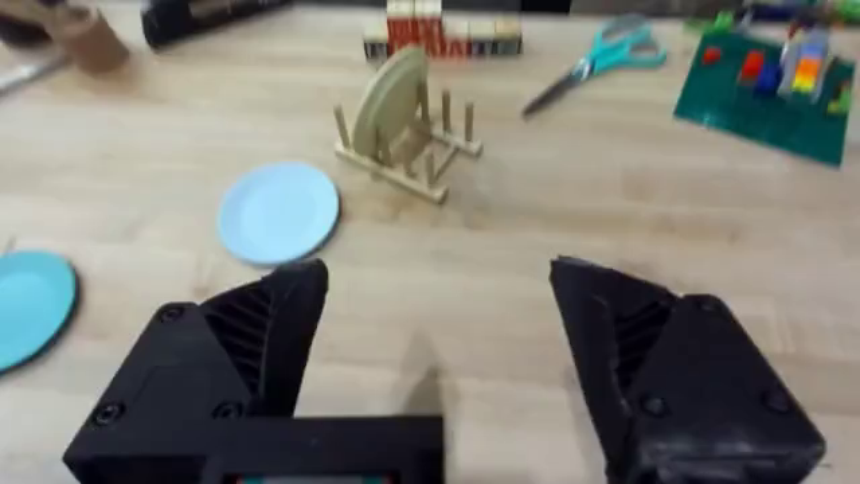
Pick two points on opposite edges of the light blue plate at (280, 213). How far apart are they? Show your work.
Physical size ≈ 11.7 cm
Edges: (217, 230), (339, 197)
Size in pixels = √((339 − 217)² + (230 − 197)²) = 126 px
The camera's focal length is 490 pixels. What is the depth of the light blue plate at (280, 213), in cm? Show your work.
Depth = focal length × physical size ÷ size in pixels = 490 × 11.7 ÷ 126 = 45.5 cm
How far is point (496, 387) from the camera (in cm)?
38.8
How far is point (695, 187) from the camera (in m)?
0.471
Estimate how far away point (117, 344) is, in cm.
41.7
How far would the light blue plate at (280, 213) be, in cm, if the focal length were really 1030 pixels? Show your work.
Depth = focal length × physical size ÷ size in pixels = 1030 × 11.7 ÷ 126 = 95.6 cm
